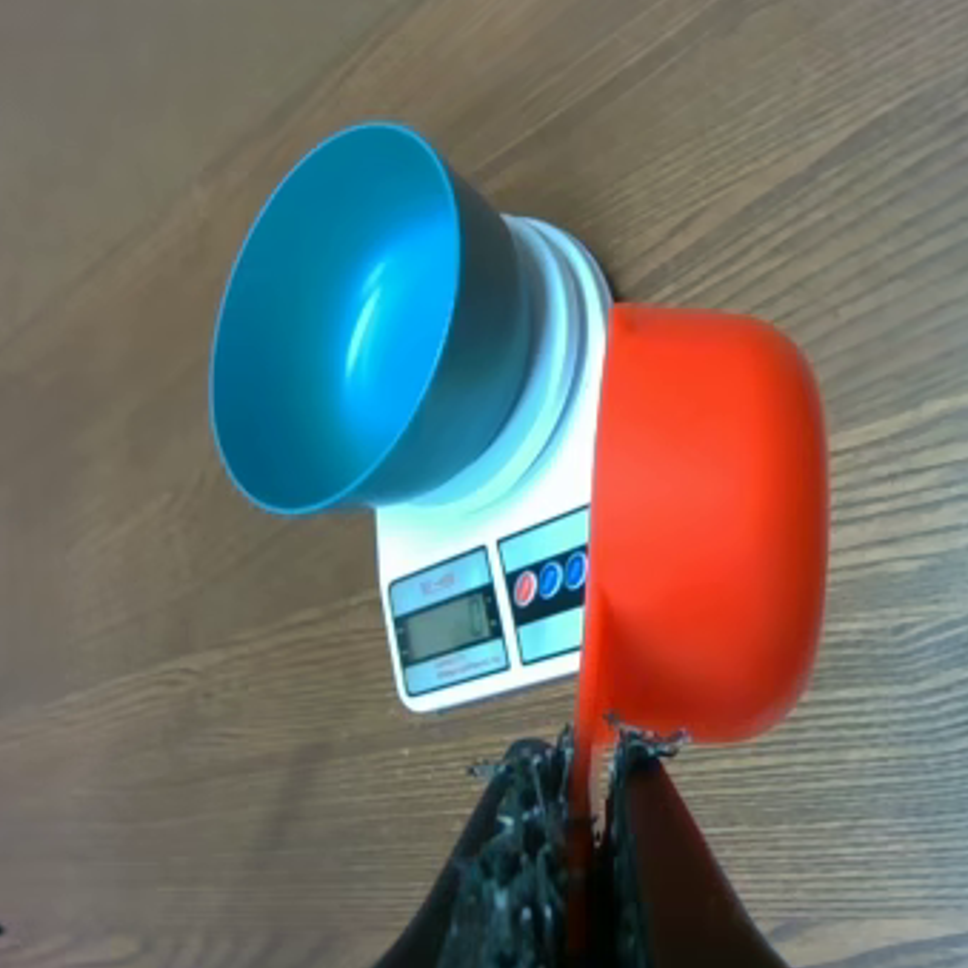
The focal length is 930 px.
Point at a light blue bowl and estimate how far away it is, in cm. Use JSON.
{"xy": [375, 309], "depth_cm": 45.5}
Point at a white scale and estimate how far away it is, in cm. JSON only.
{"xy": [484, 543], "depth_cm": 40.9}
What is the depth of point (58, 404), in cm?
79.6
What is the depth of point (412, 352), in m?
0.44
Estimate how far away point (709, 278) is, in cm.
39.1
